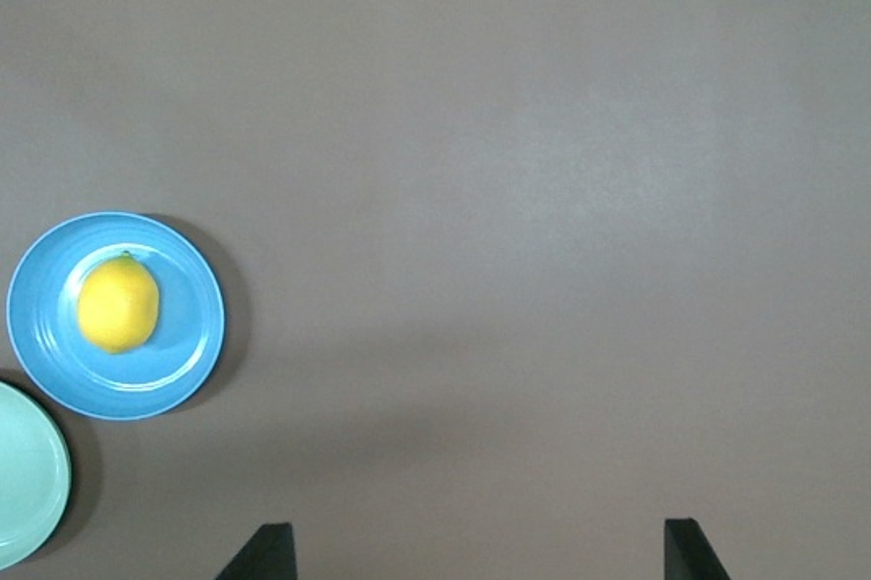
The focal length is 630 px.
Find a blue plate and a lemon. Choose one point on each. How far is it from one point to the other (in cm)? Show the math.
Blue plate: at (138, 383), depth ≈ 60.7 cm
Lemon: at (117, 310), depth ≈ 54.8 cm
Difference across the image ≈ 7.4 cm
Depth difference = 60.7 - 54.8 = 5.9 cm
Distance = √(difference across the image² + depth difference²) = √(7.4² + 5.9²) = 9.5 cm
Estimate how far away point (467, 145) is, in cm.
61.0
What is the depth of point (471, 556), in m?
0.65
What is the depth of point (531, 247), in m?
0.62
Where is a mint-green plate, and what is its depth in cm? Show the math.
Location: (34, 452)
Edge pixels: (35, 402), (35, 550)
Size in the image = 550 - 402 = 148 px
Real size ≈ 14.5 cm
Depth = focal length × real size / size in the image = 630 × 14.5 / 148 = 61.7 cm
